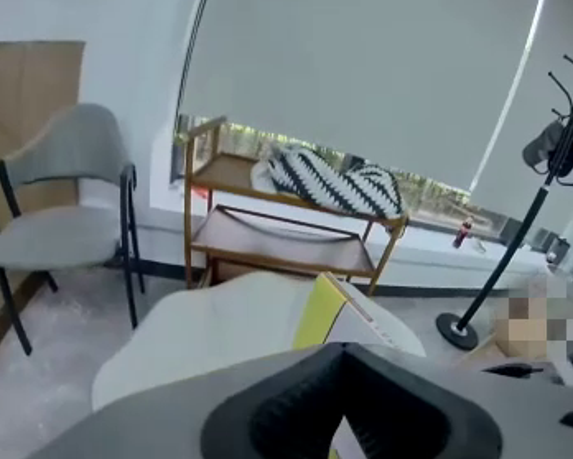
> Looking at this photo, what's the depth of pixel x=549, y=214?
Estimated at 148.5 cm.
> How far is pixel x=201, y=88 from where the picture was taken?
Approximately 102.7 cm.
> Can you tell me which is farther away, pixel x=316, y=214 or pixel x=167, y=222?
It would be pixel x=316, y=214.
> Can you estimate how far pixel x=397, y=102 is from pixel x=167, y=222?
About 122.6 cm.
> From where this photo was taken, how far away is pixel x=397, y=102?
The depth is 107.6 cm.
